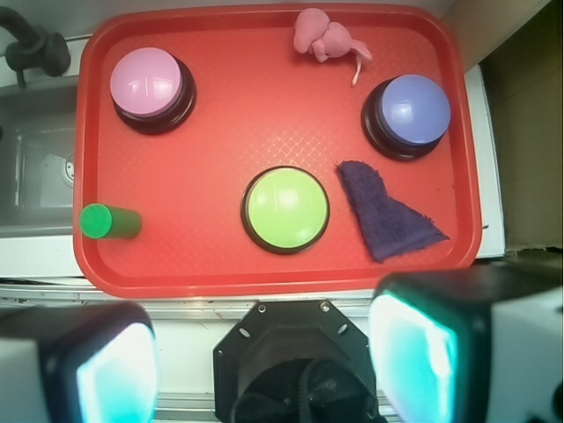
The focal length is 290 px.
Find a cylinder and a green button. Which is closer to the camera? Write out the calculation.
Cylinder: pixel (107, 221), depth ≈ 22.8 cm
Green button: pixel (286, 208), depth ≈ 26.0 cm
Comparison: 22.8 < 26.0
Answer: cylinder
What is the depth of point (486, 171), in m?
0.302
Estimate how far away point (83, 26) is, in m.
0.301
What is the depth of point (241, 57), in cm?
30.8
